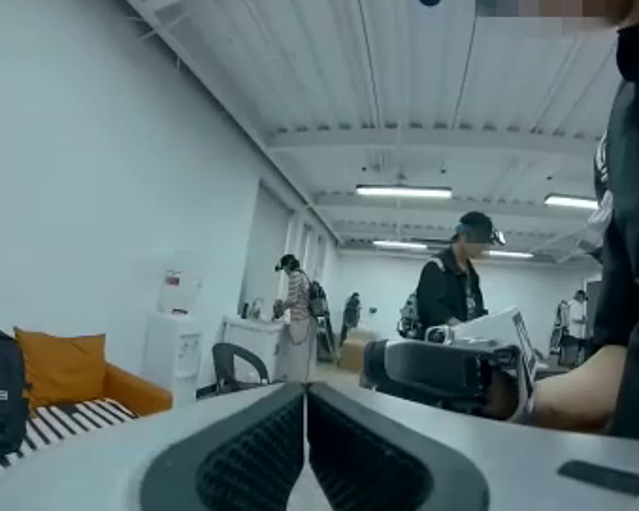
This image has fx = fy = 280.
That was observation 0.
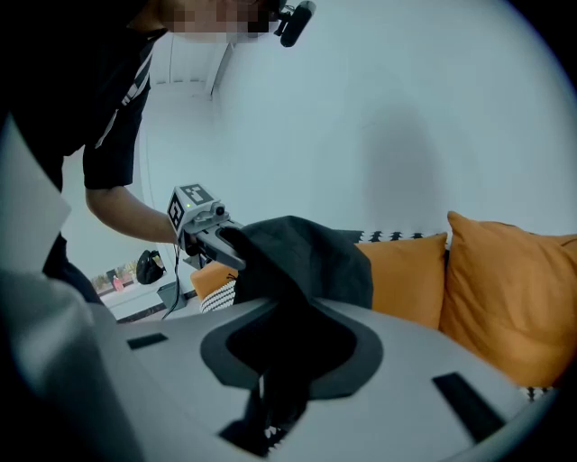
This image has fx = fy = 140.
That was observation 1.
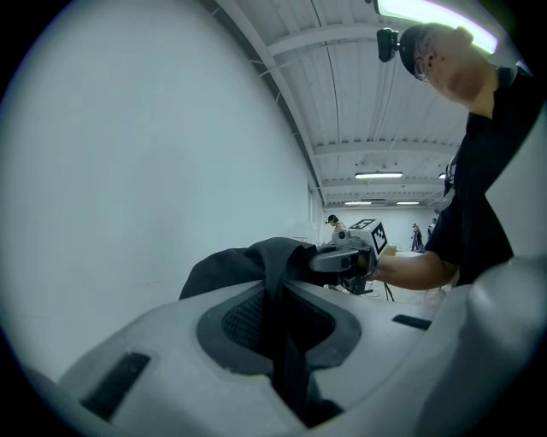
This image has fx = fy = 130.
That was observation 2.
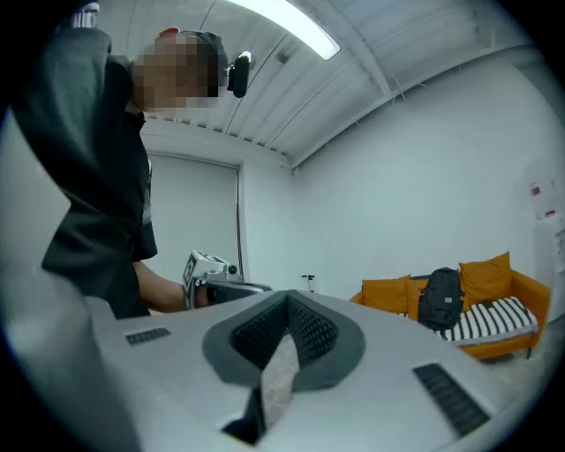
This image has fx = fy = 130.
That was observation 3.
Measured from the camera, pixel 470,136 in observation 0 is 2.4 metres away.
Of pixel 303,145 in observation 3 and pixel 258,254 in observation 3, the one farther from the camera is pixel 303,145 in observation 3.
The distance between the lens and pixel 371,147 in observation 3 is 1.4 metres.
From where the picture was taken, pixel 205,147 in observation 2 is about 0.5 metres away.
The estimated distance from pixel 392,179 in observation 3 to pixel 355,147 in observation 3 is 0.7 metres.
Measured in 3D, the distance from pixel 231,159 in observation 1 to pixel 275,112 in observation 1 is 0.8 metres.
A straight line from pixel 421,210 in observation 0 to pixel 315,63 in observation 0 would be 2.8 metres long.
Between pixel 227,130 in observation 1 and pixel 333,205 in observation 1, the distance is 1.5 metres.
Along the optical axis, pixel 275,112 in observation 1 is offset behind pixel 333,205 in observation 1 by 0.1 metres.
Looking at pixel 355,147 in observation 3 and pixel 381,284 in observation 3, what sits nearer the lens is pixel 381,284 in observation 3.
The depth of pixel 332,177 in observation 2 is 3.6 metres.
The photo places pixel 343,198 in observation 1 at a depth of 0.5 metres.
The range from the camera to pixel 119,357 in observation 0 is 1.6 metres.
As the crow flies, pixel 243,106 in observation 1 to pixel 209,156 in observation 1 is 0.8 metres.
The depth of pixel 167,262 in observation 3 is 1.2 metres.
